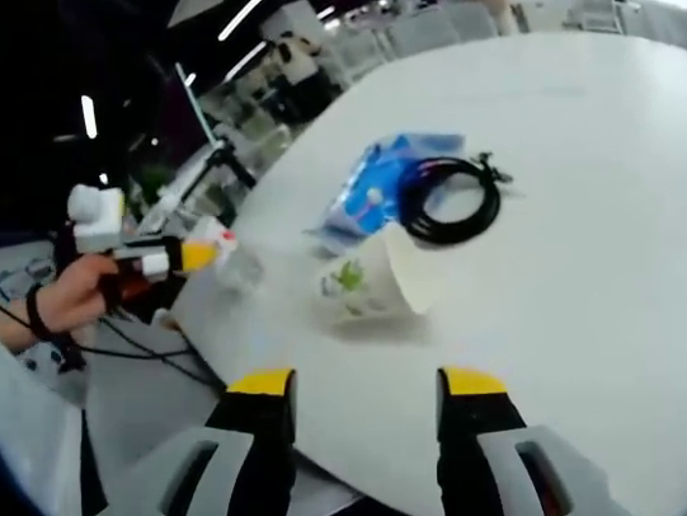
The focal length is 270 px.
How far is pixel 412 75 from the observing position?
25.09 inches

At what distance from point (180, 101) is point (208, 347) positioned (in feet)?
1.829

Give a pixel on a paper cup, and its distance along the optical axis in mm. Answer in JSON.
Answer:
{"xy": [377, 280], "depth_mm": 181}

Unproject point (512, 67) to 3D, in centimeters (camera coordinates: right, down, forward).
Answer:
(36.4, -41.6, 39.0)

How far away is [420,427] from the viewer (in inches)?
6.00

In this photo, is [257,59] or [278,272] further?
[257,59]

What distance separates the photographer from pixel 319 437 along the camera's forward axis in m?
0.184

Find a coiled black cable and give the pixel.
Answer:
(447, 200)

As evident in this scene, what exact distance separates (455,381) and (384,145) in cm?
30.6

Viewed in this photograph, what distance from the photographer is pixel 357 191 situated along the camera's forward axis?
11.64 inches

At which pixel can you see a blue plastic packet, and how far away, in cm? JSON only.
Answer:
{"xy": [377, 186], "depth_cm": 29.1}

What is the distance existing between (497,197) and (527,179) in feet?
0.164

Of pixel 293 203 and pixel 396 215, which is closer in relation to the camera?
pixel 396 215

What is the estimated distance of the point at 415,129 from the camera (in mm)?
403

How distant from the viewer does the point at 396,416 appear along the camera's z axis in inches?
6.56

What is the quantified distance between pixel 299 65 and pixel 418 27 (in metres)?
1.708

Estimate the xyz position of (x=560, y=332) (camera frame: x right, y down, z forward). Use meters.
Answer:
(0.147, 0.053, 0.135)

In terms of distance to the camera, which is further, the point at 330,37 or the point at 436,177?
the point at 330,37

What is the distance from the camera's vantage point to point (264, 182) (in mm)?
632

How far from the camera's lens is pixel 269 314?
0.311 metres
